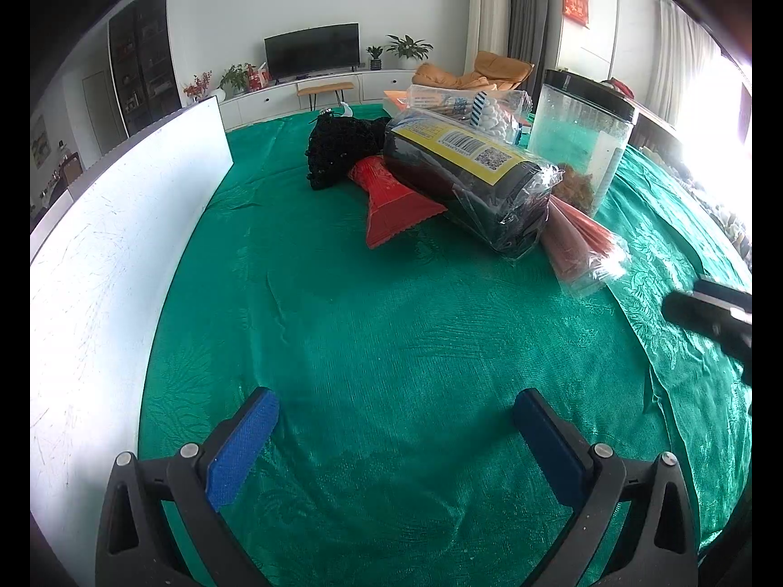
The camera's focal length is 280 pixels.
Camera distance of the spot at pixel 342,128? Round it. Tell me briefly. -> Maybe 18 cm.
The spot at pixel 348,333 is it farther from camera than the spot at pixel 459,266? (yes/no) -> No
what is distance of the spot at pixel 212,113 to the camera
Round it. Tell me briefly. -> It's 19 cm away.
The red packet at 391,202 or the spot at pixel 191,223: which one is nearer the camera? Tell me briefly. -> The red packet at 391,202 is nearer the lens.
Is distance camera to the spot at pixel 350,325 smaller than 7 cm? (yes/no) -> No
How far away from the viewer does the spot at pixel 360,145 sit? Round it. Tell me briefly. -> The camera is 19 cm from the spot at pixel 360,145.
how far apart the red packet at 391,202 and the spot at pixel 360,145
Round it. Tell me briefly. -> Close to 9 cm.
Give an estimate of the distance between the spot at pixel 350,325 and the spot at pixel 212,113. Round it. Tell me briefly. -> That's roughly 28 cm.
